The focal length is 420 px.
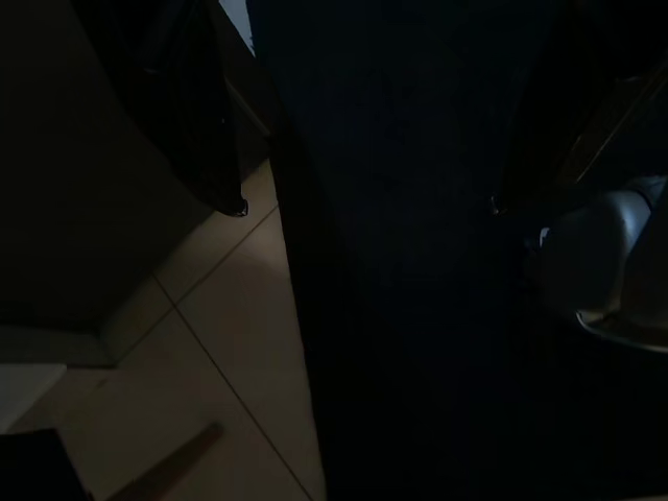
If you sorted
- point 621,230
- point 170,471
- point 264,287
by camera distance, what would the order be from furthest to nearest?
point 264,287 > point 170,471 > point 621,230

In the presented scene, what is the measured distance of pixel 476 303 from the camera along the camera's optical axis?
59.8 centimetres

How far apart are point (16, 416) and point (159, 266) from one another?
32.1cm

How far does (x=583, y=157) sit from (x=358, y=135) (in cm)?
68.8

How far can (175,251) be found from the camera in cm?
79.3

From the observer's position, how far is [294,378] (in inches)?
25.68

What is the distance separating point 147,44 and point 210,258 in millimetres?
734

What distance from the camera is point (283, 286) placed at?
704mm

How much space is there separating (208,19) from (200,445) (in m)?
0.65

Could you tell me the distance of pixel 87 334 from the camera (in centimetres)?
77.3

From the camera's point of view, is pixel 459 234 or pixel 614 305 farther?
pixel 459 234

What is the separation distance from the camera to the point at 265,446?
635mm

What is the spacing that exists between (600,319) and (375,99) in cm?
58.6

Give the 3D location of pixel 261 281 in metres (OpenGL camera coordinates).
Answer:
(-0.125, -0.040, -0.719)

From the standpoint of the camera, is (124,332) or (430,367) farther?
(124,332)

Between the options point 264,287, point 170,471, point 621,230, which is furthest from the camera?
point 264,287

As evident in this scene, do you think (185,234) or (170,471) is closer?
(170,471)

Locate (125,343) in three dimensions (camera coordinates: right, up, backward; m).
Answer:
(-0.394, -0.163, -0.781)

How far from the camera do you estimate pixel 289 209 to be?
2.422 ft

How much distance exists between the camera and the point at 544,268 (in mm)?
341

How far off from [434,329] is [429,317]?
0.060ft

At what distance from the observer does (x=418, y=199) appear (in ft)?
2.20

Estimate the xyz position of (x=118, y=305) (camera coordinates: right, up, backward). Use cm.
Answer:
(-40.0, -8.8, -76.8)
